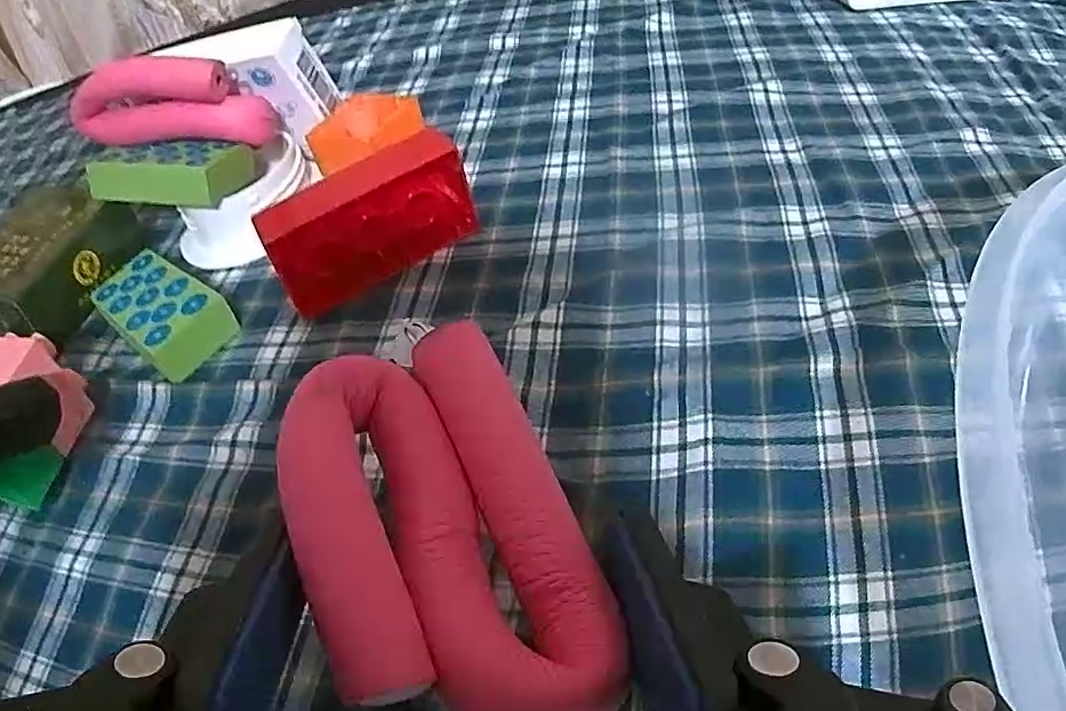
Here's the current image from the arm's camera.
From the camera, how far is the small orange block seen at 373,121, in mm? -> 249 mm
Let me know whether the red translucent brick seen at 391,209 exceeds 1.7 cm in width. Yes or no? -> Yes
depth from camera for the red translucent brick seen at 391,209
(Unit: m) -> 0.204 m
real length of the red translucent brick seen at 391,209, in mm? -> 63 mm
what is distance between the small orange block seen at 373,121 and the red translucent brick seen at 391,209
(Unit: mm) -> 63 mm
